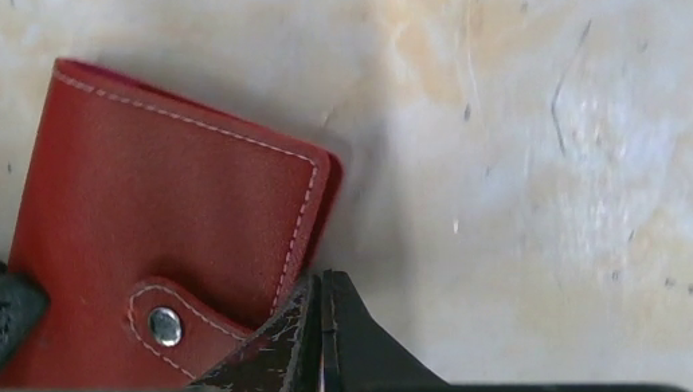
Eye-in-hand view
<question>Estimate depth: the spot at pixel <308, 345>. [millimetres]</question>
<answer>95 millimetres</answer>
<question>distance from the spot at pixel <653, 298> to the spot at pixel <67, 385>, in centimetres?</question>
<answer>15.0 centimetres</answer>
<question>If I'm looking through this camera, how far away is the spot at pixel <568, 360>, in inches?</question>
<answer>5.8 inches</answer>
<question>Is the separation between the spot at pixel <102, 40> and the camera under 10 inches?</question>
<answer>yep</answer>
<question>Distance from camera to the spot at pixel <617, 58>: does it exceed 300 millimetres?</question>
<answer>nope</answer>
